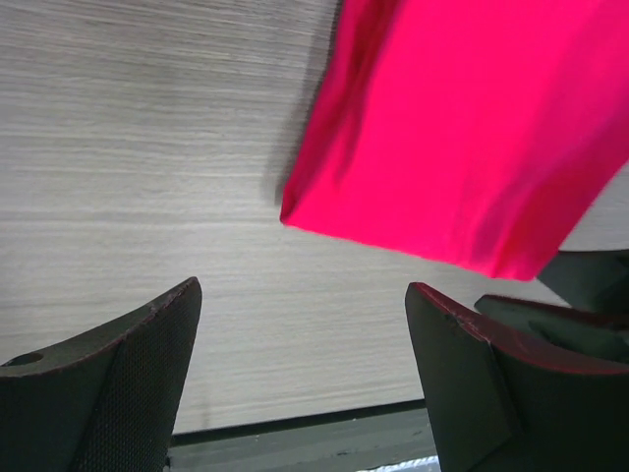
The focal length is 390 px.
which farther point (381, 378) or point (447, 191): Point (381, 378)
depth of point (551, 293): 0.400 m
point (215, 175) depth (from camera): 0.241 m
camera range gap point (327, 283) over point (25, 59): 0.126 m
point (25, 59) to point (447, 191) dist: 0.250 m
